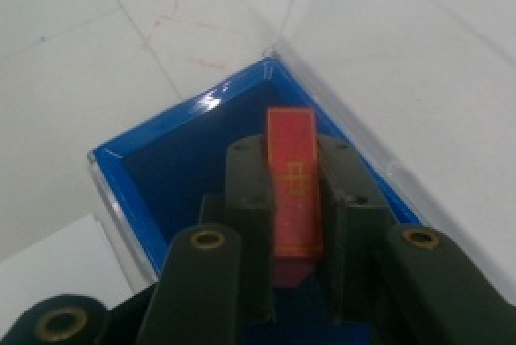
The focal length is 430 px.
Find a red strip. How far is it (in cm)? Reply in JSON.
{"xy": [292, 192], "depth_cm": 9.1}
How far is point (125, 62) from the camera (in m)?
0.202
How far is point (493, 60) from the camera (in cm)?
19.4
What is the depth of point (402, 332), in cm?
6.5
